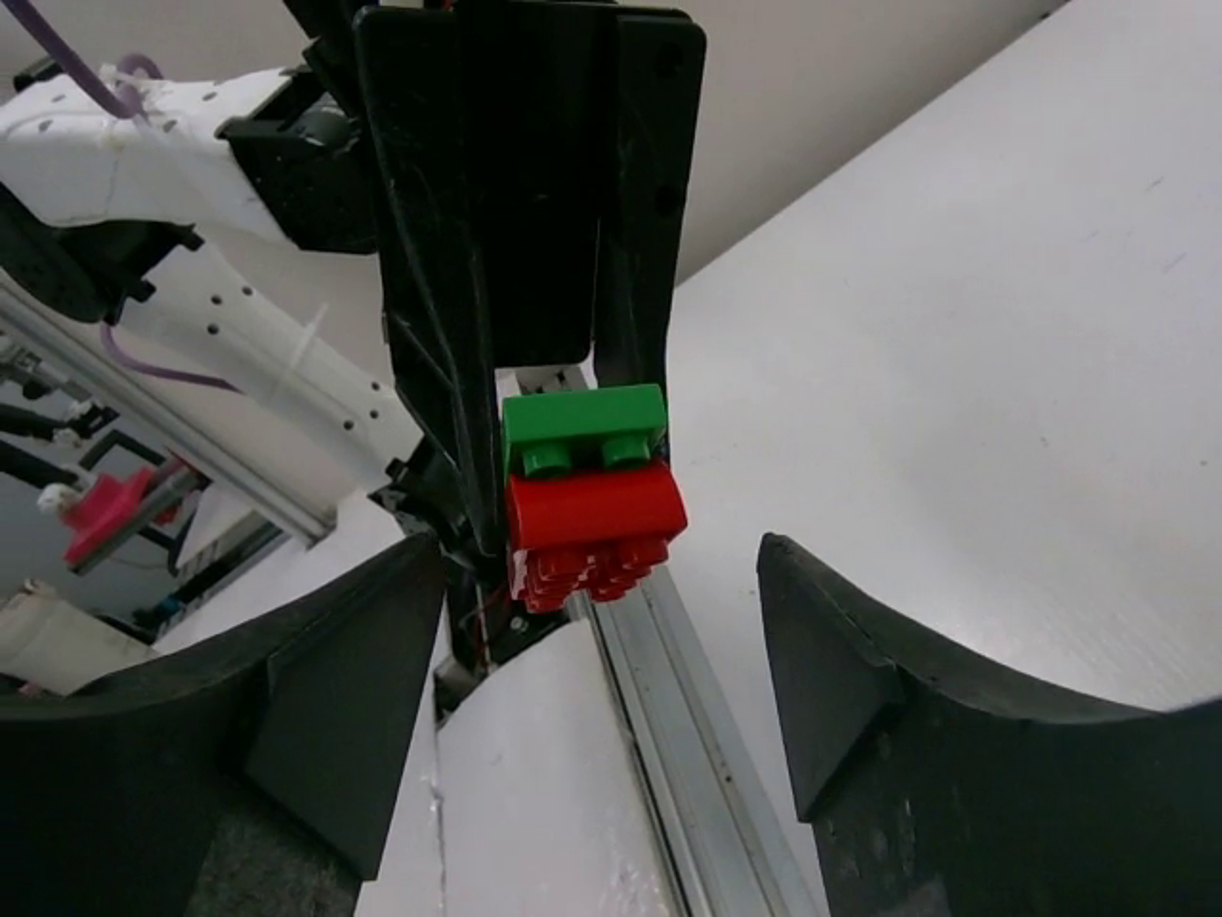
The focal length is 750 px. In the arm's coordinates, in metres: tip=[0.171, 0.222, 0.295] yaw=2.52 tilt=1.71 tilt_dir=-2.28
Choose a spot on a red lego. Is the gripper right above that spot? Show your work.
Red lego: pixel (596, 530)
Going straight down, the gripper lands at: (598, 549)
Offset right in the picture ≈ 0.005 m
Offset up in the picture ≈ -0.004 m
Picture right, in the arm's axes = (cos(yaw), sin(yaw)) = (cos(2.52), sin(2.52)) = (-0.813, 0.582)
Picture up, in the arm's axes = (-sin(yaw), cos(yaw)) = (-0.582, -0.813)
Move = offset right * picture right + offset up * picture up = 0.005 * (-0.813, 0.582) + (-0.004) * (-0.582, -0.813) = (-0.002, 0.006) m
Goal = tip + move = (0.171, 0.222) + (-0.002, 0.006) = (0.169, 0.228) m
Length of the move = sqrt((-0.002)^2 + 0.006^2) = 0.006 m
Lined up (within 0.02 m)? 0.006 < 0.02, so yes
